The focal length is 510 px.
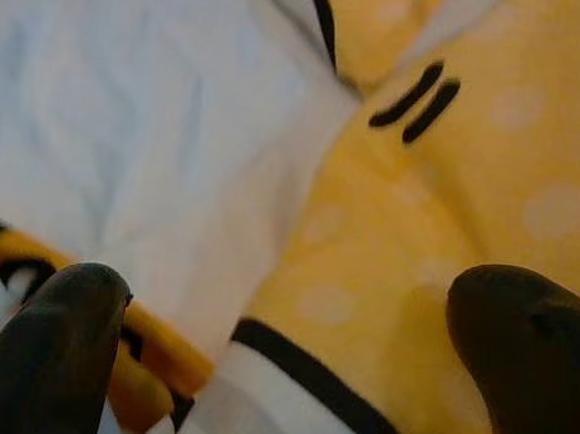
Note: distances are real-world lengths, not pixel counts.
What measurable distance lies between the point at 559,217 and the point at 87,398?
0.096 metres

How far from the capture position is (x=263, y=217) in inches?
6.70

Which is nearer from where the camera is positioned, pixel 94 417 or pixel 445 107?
pixel 94 417

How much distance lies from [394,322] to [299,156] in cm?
9.6

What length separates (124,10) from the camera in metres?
0.209

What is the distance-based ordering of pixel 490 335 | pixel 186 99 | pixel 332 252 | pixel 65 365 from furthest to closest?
pixel 186 99 > pixel 332 252 > pixel 490 335 > pixel 65 365

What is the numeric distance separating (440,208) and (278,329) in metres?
0.047

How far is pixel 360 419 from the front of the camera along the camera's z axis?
8.6 centimetres

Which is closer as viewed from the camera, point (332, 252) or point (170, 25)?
point (332, 252)

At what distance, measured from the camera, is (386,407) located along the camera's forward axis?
8.9 cm

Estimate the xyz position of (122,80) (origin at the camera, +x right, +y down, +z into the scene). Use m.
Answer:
(-0.062, -0.050, 0.188)

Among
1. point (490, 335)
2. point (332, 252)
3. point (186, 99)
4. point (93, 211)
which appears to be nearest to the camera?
point (490, 335)

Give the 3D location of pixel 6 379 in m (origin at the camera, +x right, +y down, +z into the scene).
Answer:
(-0.035, 0.020, 0.060)

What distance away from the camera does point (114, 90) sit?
7.25 inches

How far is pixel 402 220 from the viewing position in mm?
118

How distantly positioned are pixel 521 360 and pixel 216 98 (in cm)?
14.6

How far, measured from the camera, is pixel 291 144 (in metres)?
0.189

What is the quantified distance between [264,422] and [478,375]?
4.0cm

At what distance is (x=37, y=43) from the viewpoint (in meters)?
0.189

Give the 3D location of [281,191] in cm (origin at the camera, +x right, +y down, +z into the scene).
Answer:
(-0.3, -0.9, 17.8)

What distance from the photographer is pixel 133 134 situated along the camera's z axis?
17.6 cm

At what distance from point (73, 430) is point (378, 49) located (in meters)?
0.169

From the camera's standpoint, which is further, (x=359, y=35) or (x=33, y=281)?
(x=359, y=35)
